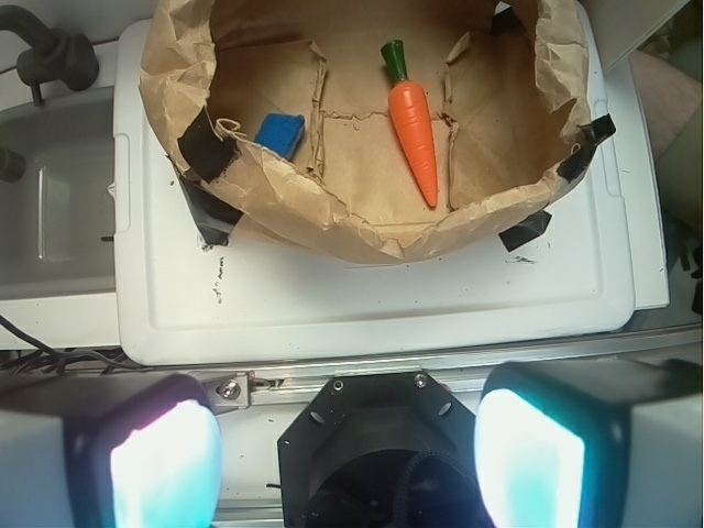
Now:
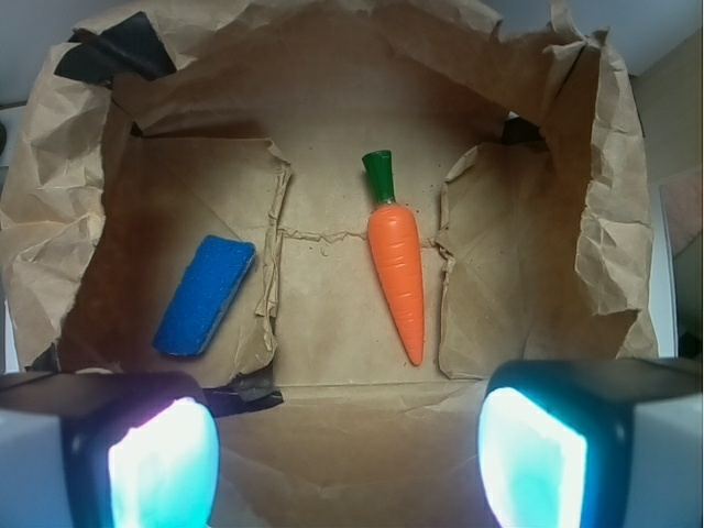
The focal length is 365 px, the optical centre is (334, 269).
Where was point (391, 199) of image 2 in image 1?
[404, 77]
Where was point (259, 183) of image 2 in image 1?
[303, 77]
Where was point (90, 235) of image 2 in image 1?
[208, 73]
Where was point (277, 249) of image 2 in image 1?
[320, 124]
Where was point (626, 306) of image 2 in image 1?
[570, 97]
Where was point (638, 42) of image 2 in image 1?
out of view
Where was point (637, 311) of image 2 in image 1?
[576, 99]
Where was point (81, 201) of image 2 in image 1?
[201, 53]
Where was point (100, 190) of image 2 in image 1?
[211, 46]
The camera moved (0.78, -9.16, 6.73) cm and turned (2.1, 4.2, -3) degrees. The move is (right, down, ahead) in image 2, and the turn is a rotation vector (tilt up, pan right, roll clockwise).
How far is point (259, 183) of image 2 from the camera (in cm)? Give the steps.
Match in image 1: (303, 77)
Lens distortion: small
Corrected for the turn = (303, 77) rotated by (-2.1, -4.2, 3) degrees = (286, 90)
Parallax in y = 90 - 183 = -93 px
Pixels from centre = 90 - 269 = -179 px
Depth = (focal length * move down - pixels from centre * move ahead) / parallax = (365 * (-9.16) - (-179) * 6.73) / (-93) = (-3343.4 - (-1204.67)) / (-93) = -2138.73 / (-93) = 23.0 cm
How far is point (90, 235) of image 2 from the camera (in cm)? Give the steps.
Match in image 1: (208, 73)
Lens distortion: too large to triangulate
Depth by eye ~ 12.3 cm
